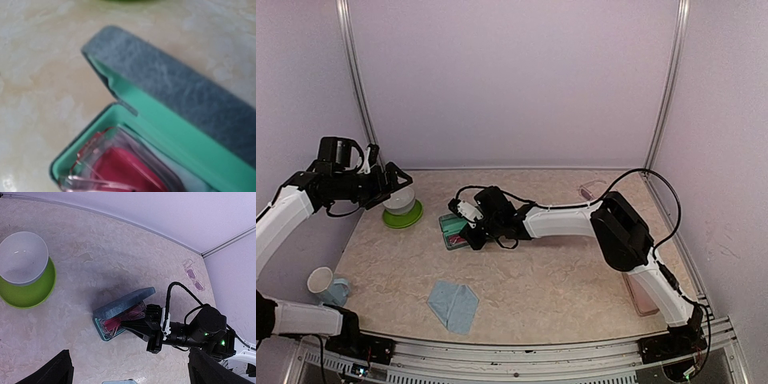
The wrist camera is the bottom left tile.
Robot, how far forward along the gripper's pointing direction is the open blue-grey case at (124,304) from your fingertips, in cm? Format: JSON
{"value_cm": 18.9}
